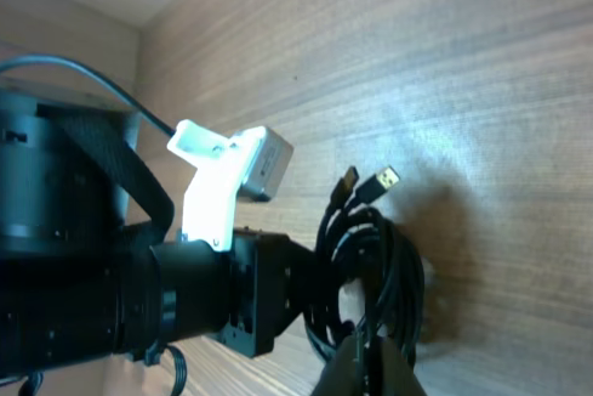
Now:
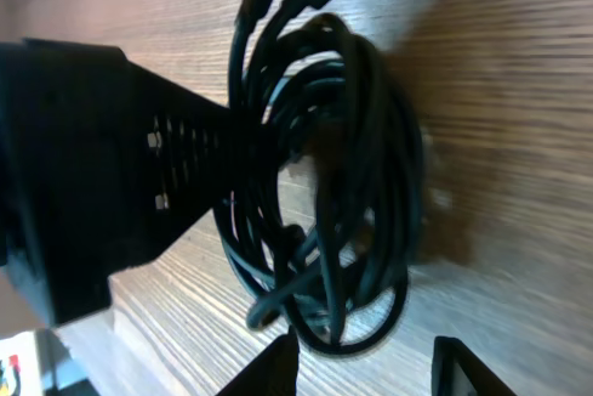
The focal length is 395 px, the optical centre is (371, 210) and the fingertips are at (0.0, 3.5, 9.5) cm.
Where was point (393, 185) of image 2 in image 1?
[409, 294]
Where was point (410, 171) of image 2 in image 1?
[416, 291]
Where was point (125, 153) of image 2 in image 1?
[284, 278]
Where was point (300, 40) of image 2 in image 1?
[355, 219]
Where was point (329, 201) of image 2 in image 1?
[371, 304]
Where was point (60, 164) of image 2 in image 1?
[265, 283]
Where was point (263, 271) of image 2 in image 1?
[328, 345]
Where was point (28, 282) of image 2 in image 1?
[242, 335]
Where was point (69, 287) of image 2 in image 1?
[260, 339]
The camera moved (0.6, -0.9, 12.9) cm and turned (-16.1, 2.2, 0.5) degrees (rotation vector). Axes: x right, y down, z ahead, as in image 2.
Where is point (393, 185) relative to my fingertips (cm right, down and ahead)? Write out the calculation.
Match in image 1: (409, 294)
Lens distortion: small
Corrected for the turn = (409, 294) rotated by (16.1, -2.2, -0.5) degrees = (393, 181)
Parallax in y = 181 − 185 = -4 px, too small to triangulate
Estimated depth ≈ 13.1 cm
Right of the camera = (x − centre x) × depth / focal length = (393 − 371) × 13.1 / 395 = 0.7 cm
Down from the camera = (y − centre y) × depth / focal length = (185 − 210) × 13.1 / 395 = -0.8 cm
Offset = (right, down, depth) − fingertips = (0.7, -0.8, 13.1) − (0.0, 3.5, 9.5) = (0.7, -4.3, 3.6) cm
Between the fingers? no
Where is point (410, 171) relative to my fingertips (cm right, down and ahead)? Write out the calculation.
Match in image 1: (416, 291)
Lens distortion: small, but the parallax is too slight for a reliable depth
Estimated depth ≈ 13.2 cm
Right of the camera = (x − centre x) × depth / focal length = (410 − 371) × 13.2 / 395 = 1.3 cm
Down from the camera = (y − centre y) × depth / focal length = (171 − 210) × 13.2 / 395 = -1.3 cm
Offset = (right, down, depth) − fingertips = (1.3, -1.3, 13.2) − (0.0, 3.5, 9.5) = (1.3, -4.8, 3.7) cm
Between the fingers? no
